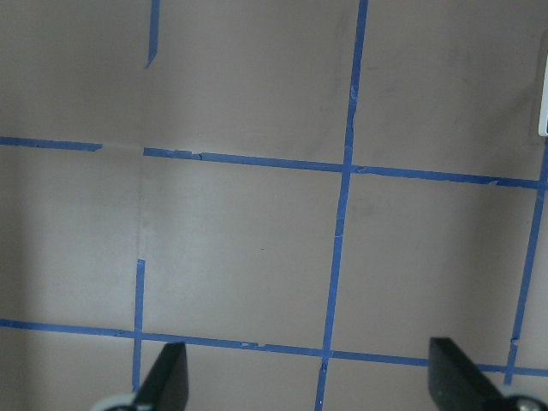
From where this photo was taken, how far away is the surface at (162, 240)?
50.2 cm, roughly.

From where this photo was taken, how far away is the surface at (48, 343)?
52.5 cm, roughly.

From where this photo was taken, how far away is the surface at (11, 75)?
48.2 cm, roughly.

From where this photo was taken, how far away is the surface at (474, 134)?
47.5 cm, roughly.

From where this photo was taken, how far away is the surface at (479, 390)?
11.0 cm, roughly.

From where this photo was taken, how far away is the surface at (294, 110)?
47.8 cm, roughly.

